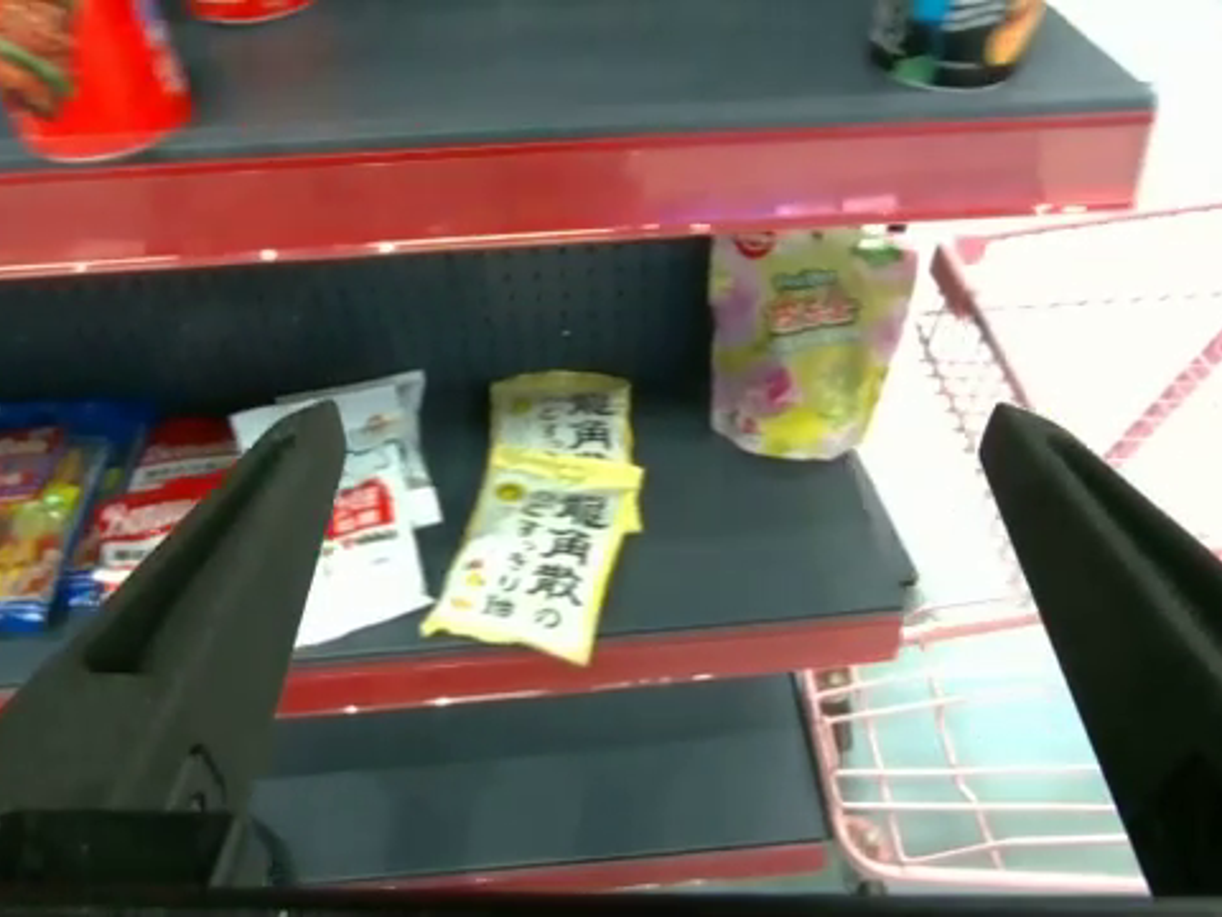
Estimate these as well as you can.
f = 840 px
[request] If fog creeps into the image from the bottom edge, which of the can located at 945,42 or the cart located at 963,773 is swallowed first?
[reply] The cart
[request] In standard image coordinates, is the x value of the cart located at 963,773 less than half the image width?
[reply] No
